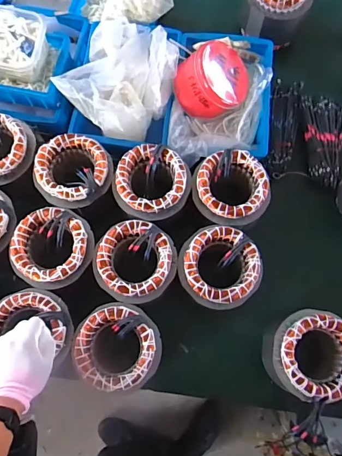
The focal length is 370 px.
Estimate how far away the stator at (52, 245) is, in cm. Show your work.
Opposite edges: (8, 248), (94, 248)
True span: about 15.3 cm
Span in pixels = 94 - 8 = 86 px
Depth = focal length * true span / span in pixels = 370 * 15.3 / 86 = 65.8 cm
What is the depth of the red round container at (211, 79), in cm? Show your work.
Opposite edges: (212, 40), (212, 118)
True span: about 16.3 cm
Span in pixels = 118 - 40 = 78 px
Depth = focal length * true span / span in pixels = 370 * 16.3 / 78 = 77.3 cm
